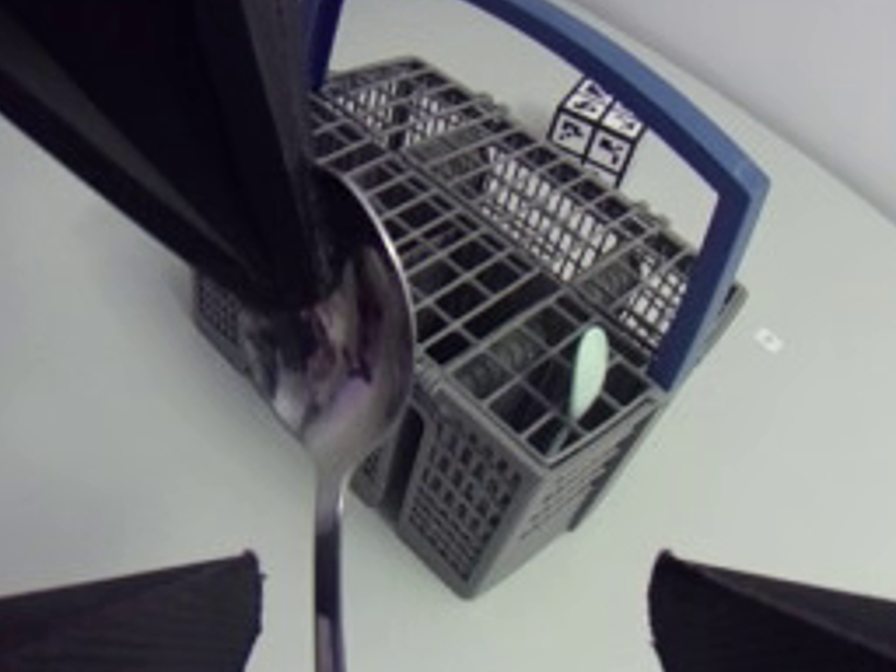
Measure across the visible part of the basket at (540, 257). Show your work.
Physical size ≈ 18.7 cm
Edge pixels: (359, 496), (554, 148)
Size in the image = √((554 - 359)² + (496 - 148)²) = 399 px
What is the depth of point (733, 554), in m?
0.391
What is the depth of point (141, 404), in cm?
37.5
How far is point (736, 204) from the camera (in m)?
0.229
